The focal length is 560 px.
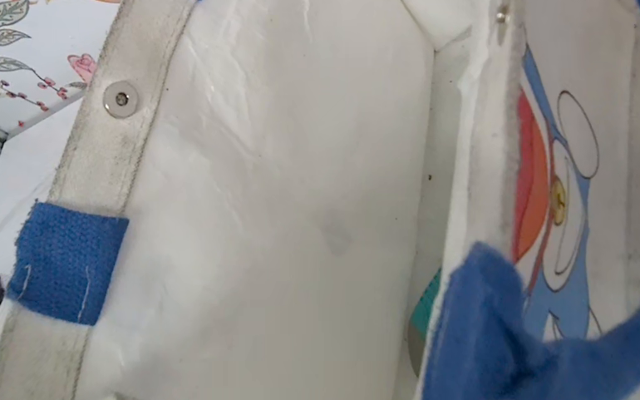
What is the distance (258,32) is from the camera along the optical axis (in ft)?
0.864

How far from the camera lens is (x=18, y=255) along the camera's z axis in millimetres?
202

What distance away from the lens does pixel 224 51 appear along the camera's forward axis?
25.6cm

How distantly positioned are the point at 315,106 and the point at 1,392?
185mm

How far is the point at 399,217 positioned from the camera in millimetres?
349

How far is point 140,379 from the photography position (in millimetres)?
218

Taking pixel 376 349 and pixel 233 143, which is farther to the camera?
pixel 376 349

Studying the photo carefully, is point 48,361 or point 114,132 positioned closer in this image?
point 48,361

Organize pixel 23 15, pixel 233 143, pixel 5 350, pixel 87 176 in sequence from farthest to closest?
pixel 23 15 > pixel 233 143 > pixel 87 176 > pixel 5 350

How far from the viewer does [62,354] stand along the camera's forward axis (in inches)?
7.94

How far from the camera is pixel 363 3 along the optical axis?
31.8 centimetres

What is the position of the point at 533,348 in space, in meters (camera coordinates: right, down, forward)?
(0.036, 0.023, 0.100)

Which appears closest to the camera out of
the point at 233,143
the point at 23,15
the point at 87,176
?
the point at 87,176

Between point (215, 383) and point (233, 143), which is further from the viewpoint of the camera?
point (233, 143)

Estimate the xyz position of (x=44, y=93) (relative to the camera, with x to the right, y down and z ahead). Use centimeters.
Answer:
(-43.0, -15.5, 82.2)

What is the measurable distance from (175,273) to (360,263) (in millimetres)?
119

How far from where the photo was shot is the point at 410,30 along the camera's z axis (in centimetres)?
35.8

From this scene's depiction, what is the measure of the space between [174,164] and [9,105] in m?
0.764

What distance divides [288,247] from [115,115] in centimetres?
10.2

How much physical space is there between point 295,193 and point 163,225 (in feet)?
0.243

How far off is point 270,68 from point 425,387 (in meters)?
0.194

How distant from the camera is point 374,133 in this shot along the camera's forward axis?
0.332 m

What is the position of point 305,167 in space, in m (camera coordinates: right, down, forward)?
(-0.009, -0.017, 0.288)
